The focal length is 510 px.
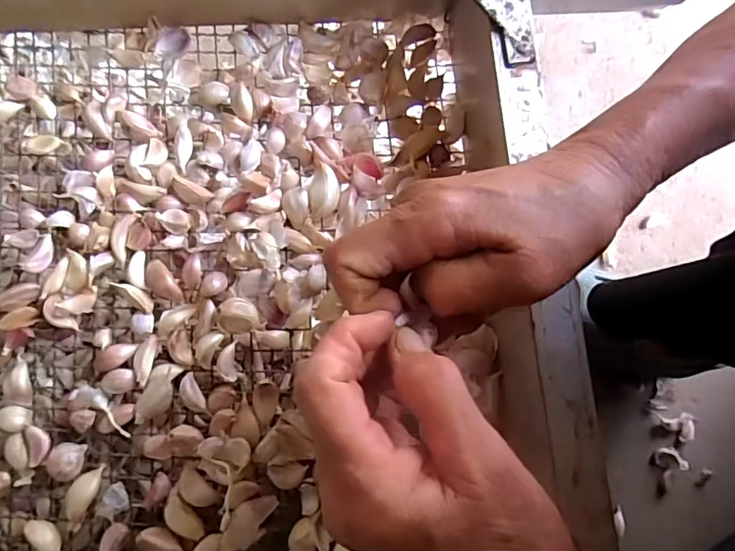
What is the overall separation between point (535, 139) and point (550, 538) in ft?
0.624

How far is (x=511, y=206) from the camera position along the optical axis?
0.206m

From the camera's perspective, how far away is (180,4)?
323mm

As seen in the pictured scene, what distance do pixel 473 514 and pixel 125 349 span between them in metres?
0.245

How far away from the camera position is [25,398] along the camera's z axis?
0.319 meters

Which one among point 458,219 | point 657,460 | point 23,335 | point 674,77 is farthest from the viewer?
point 657,460

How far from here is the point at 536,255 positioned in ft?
0.656

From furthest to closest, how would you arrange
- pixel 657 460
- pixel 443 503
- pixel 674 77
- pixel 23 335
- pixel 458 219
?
1. pixel 657 460
2. pixel 23 335
3. pixel 674 77
4. pixel 458 219
5. pixel 443 503

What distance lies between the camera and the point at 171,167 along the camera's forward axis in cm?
34.0

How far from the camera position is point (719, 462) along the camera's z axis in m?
0.509

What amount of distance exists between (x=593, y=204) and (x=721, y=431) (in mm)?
412

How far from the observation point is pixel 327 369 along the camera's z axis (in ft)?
0.606

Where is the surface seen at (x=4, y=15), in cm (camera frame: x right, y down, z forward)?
(-24.9, -17.8, 31.7)

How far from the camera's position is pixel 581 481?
0.980 ft

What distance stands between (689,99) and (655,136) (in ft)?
0.082

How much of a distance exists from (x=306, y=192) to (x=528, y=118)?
143mm

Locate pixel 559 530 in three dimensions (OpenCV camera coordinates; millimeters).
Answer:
(63, 84, 184)

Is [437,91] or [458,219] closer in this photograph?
[458,219]

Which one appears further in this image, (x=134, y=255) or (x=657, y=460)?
(x=657, y=460)

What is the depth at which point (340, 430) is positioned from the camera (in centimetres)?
17.5

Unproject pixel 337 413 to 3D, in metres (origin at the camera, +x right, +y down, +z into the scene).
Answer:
(-0.011, 0.046, 0.178)

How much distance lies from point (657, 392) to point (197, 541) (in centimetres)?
42.0

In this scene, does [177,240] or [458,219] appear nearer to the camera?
[458,219]
